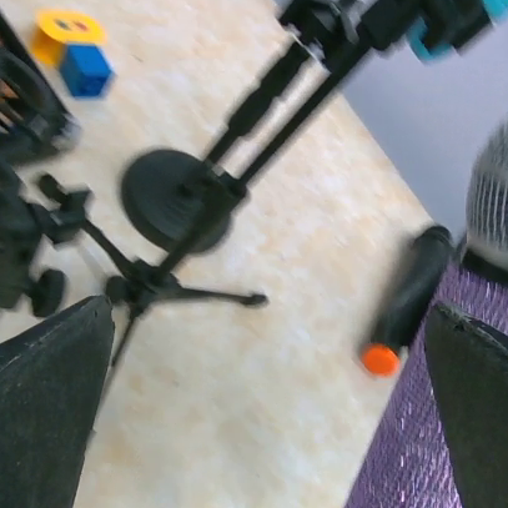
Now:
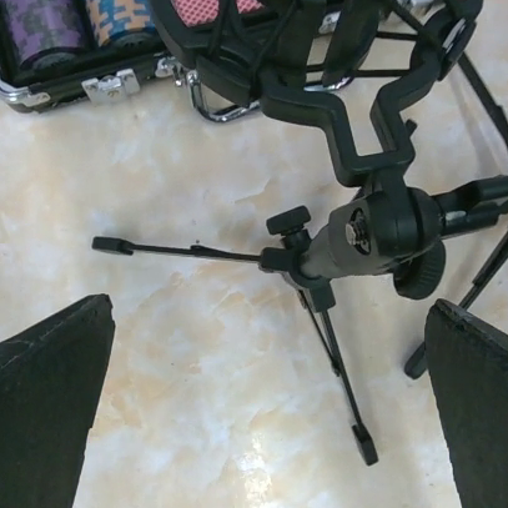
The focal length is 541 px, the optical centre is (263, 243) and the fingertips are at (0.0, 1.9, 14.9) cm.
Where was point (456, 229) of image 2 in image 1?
[63, 225]
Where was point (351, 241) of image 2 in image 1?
out of view
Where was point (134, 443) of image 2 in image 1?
out of view
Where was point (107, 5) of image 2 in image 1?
out of view
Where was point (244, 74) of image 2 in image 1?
out of view
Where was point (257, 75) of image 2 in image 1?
out of view
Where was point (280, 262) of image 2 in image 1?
out of view
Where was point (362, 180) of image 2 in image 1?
out of view
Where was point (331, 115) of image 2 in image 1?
out of view
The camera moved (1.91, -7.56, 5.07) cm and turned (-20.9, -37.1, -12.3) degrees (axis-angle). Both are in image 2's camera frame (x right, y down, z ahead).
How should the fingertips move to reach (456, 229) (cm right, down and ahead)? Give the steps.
Match in image 1: (63, 225)
Lens distortion: small
Corrected for the turn = (63, 225) rotated by (20.9, 37.1, 12.3) degrees = (460, 5)
Disparity in y = 5 - 229 = -224 px
Pixels from centre = 5 - 243 = -238 px
Depth = (focal length * move down - pixels from centre * move ahead) / disparity = (541 * (-7.56) - (-238) * 5.07) / (-224) = (-4089.96 - (-1206.66)) / (-224) = -2883.3 / (-224) = 12.9 cm
Right of the camera = (x - centre x) * depth / focal length = (456 - 263) * 12.9 / 541 = 4.6 cm
Down from the camera = (y - centre y) * depth / focal length = (229 - 243) * 12.9 / 541 = -0.3 cm
Offset = (right, down, depth) - fingertips = (4.6, -0.3, 12.9) - (0.0, 1.9, 14.9) = (4.6, -2.2, -2.0) cm
Would the fingertips close on that exact spot? no
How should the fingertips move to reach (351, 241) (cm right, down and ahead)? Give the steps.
Match in image 1: out of view, so can't triangulate
Estimated depth ≈ 13.4 cm
Right of the camera = (x - centre x) * depth / focal length = (351 - 263) * 13.4 / 541 = 2.2 cm
Down from the camera = (y - centre y) * depth / focal length = (241 - 243) * 13.4 / 541 = 0.0 cm
Offset = (right, down, depth) - fingertips = (2.2, 0.0, 13.4) - (0.0, 1.9, 14.9) = (2.2, -1.9, -1.5) cm
Would the fingertips close on that exact spot? no
